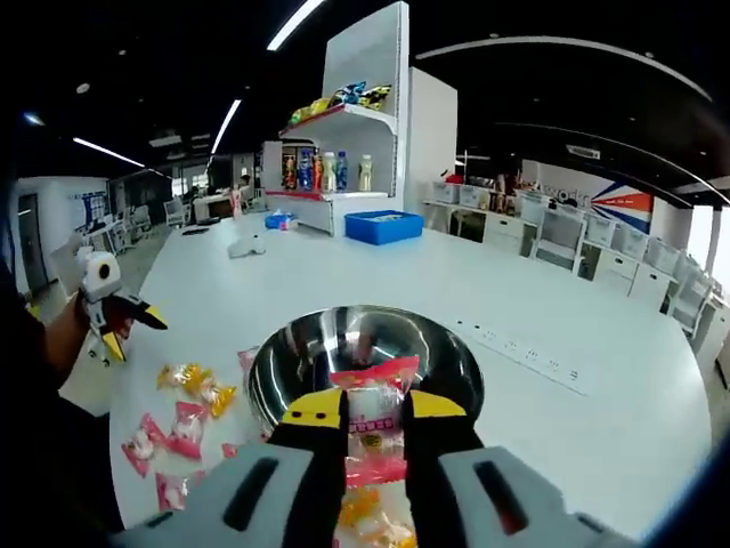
Q1. delta depth the point at column 353, row 160 vs the point at column 372, row 401?
A: 39 cm
B: 104 cm
C: 171 cm
D: 64 cm
A1. B

Q2. Estimate the real-world distance between the point at column 281, row 336 and the point at column 209, row 422.
A: 7 cm
B: 30 cm
C: 62 cm
D: 15 cm
A2. D

Q3. Tell me how far into the scene the point at column 281, row 336 sits, measured from the camera.
A: 12 cm
B: 23 cm
A3. B

Q4. 80 cm: is the point at column 553, row 222 farther than that from the camera?
A: Yes
B: No
A4. A

Q5. In terms of distance from the camera, does the point at column 209, row 422 exceed the point at column 232, row 111?
A: Yes
B: No
A5. B

